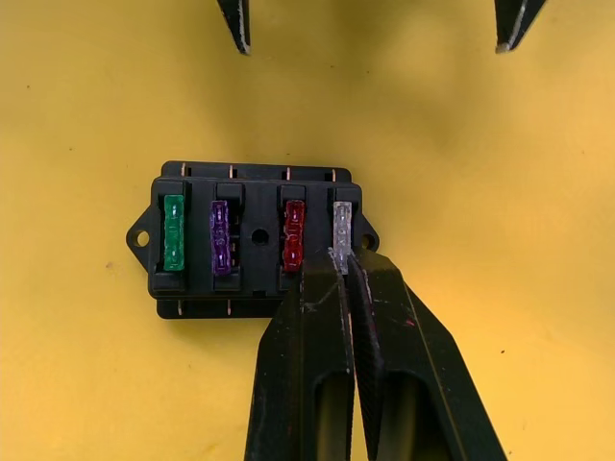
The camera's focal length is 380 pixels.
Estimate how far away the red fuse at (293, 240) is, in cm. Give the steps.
True size ≈ 2.1 cm
Edge pixels: (292, 272), (295, 200)
Size in the image = sqrt((295 - 292)^2 + (272 - 200)^2) = 72 px
Distance = focal length * true size / size in the image = 380 * 2.1 / 72 = 11.1 cm
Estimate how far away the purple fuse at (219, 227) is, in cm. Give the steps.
True size ≈ 2.1 cm
Edge pixels: (218, 200), (222, 274)
Size in the image = sqrt((222 - 218)^2 + (274 - 200)^2) = 74 px
Distance = focal length * true size / size in the image = 380 * 2.1 / 74 = 10.8 cm
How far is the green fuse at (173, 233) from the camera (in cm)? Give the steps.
True size ≈ 2.1 cm
Edge pixels: (173, 195), (173, 270)
Size in the image = 270 - 195 = 75 px
Distance = focal length * true size / size in the image = 380 * 2.1 / 75 = 10.6 cm
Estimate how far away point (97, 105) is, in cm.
13.2
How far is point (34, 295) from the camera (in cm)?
12.0
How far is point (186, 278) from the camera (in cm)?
10.7
